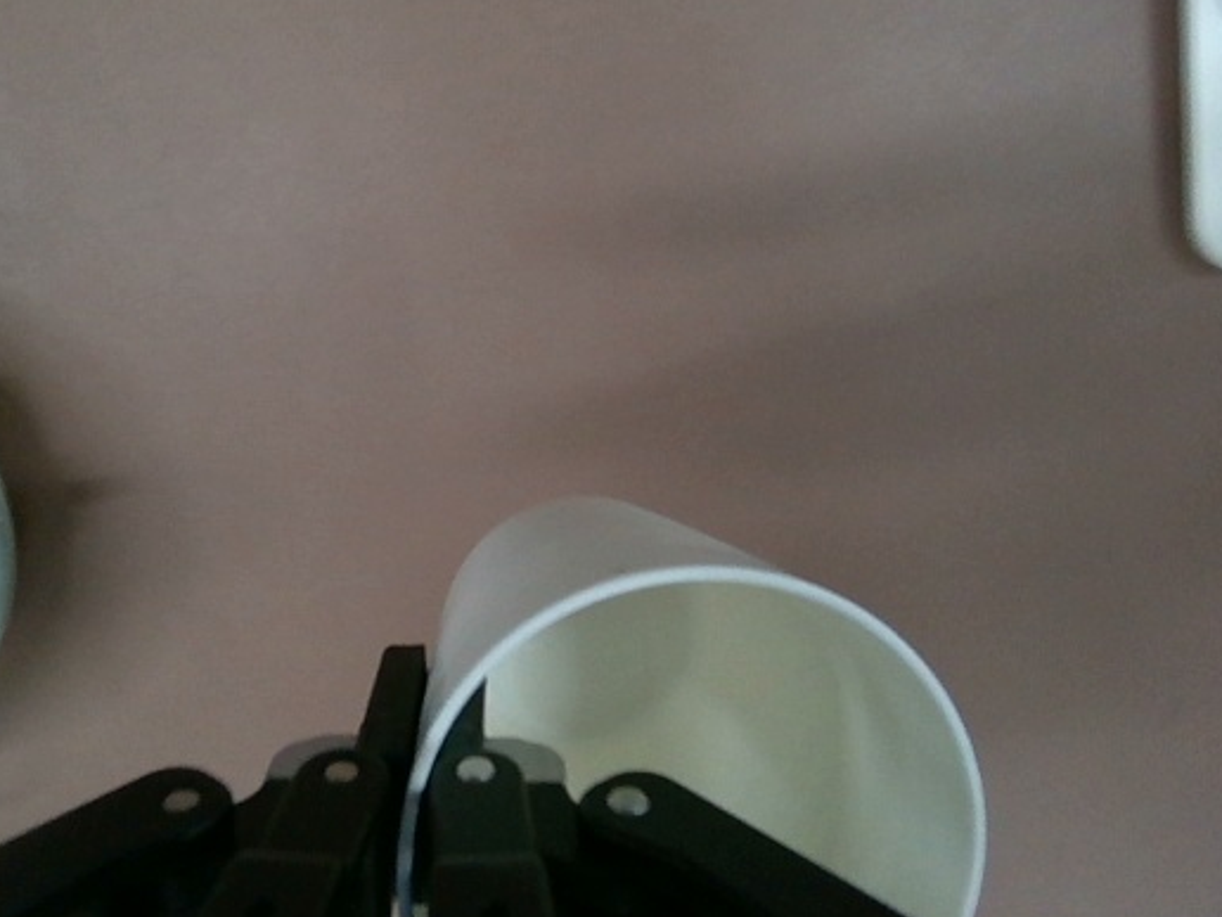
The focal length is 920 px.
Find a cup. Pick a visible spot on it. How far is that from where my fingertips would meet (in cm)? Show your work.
Where the fingertips would meet: at (430, 732), depth: about 16.4 cm
Cup: at (626, 640), depth: about 20.5 cm
Forward = object depth - fingertip depth = 20.5 - 16.4 = 4.1 cm
Right of the fingertips: about 4.1 cm
Down from the fingertips: about -0.5 cm
Distance = sqrt(forward^2 + right^2 + down^2) = sqrt(4.1^2 + 4.1^2 + (-0.5)^2) = 5.8 cm
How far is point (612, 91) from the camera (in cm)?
43.0
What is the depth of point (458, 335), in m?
0.450
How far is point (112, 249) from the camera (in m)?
0.438
